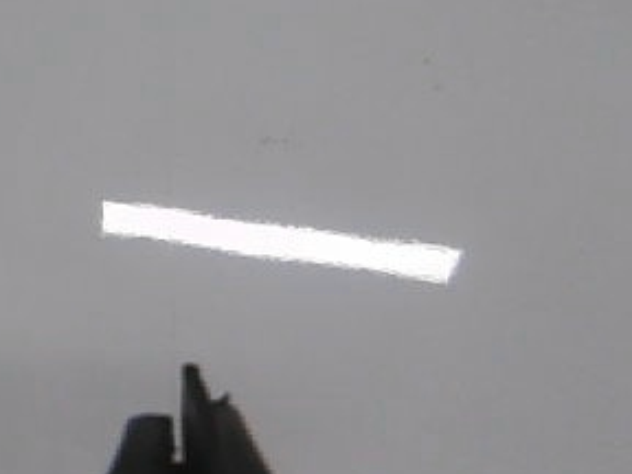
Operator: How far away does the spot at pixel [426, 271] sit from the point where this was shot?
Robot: 13.3 inches
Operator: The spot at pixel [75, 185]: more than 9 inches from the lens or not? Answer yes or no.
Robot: yes
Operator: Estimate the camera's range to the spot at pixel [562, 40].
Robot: 13.7 inches
